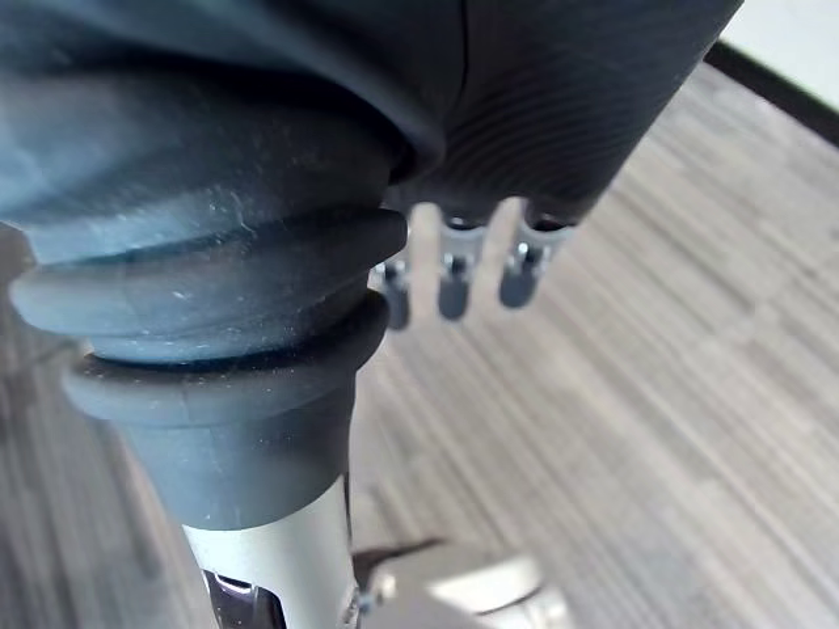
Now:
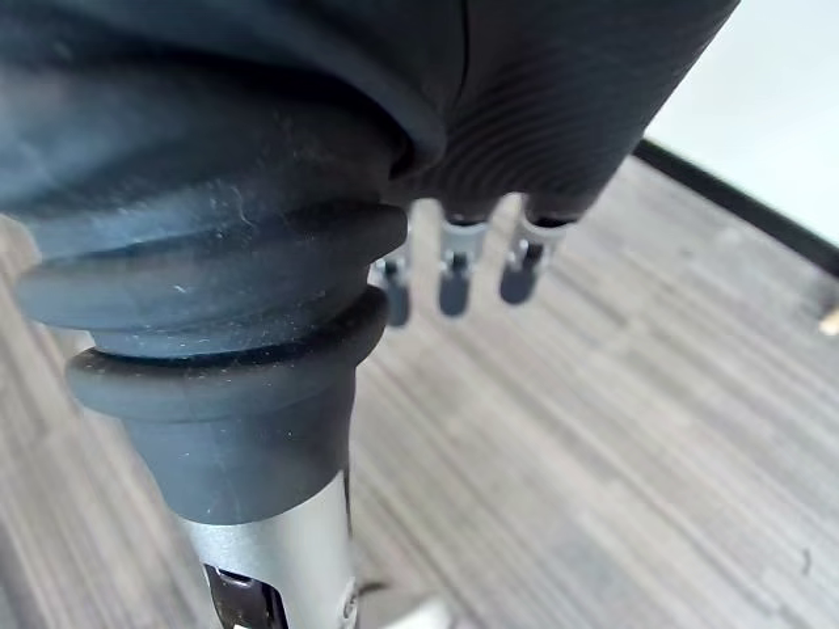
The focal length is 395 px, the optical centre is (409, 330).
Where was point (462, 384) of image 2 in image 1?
[548, 356]
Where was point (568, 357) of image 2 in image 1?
[674, 340]
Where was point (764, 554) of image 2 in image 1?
out of view
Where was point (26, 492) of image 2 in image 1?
hidden
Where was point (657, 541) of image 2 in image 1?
[749, 551]
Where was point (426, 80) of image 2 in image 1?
on the gripper
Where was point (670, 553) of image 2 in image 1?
[762, 566]
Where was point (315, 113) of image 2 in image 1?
on the gripper
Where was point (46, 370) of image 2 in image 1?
hidden
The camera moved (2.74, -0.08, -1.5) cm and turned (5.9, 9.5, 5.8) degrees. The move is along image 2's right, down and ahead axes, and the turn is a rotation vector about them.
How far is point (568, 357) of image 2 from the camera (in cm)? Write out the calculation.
Match in image 1: (674, 340)
Lens distortion: small
With the camera's turn undone = (674, 340) rotated by (-5.9, -9.5, -5.8) degrees = (590, 357)
Parallax in x = 590 - 568 = 22 px
Pixels from centre = 590 - 409 = 181 px
Depth = (focal length * move right - pixels from centre * move ahead) / parallax = (395 * 2.74 - 181 * (-1.5)) / 22 = (1082.3 - (-271.5)) / 22 = 1353.8 / 22 = 61.5 cm
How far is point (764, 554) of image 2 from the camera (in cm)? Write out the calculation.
Match in image 1: out of view, so can't triangulate
Depth by eye ~ 49.1 cm
